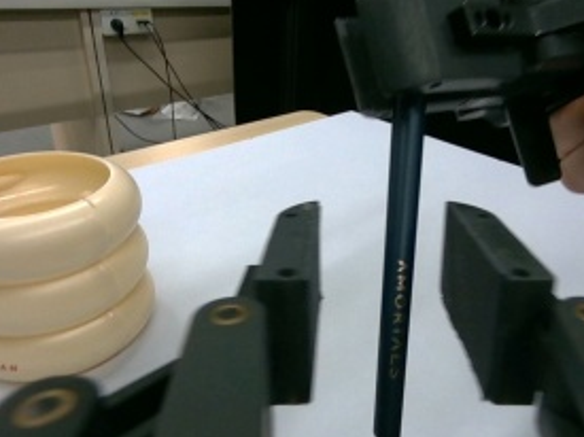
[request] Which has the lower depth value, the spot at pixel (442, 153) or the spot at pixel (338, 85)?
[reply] spot at pixel (442, 153)
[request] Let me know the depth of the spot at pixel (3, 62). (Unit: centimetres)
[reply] 149.0
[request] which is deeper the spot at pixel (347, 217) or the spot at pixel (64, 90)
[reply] spot at pixel (64, 90)
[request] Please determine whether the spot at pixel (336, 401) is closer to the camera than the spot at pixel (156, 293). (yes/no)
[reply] Yes.
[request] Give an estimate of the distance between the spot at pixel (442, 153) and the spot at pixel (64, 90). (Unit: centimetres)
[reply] 145.8
